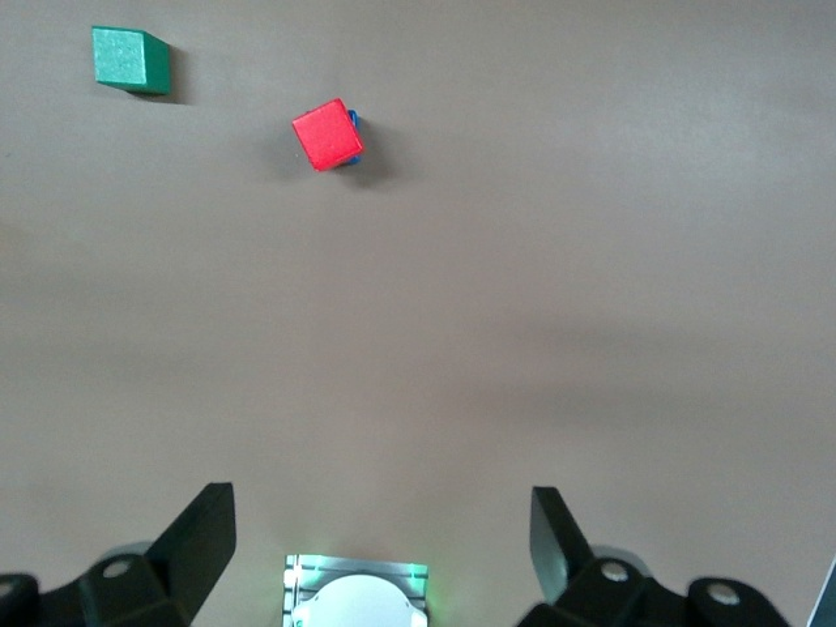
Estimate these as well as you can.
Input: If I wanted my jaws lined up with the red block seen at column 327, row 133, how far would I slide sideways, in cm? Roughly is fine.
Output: 7 centimetres to the left to line up with the red block seen at column 327, row 133.
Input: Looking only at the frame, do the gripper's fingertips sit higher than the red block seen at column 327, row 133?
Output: No.
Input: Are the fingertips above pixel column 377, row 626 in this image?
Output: Yes.
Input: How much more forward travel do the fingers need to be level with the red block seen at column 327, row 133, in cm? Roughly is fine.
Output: Approx. 31 centimetres.
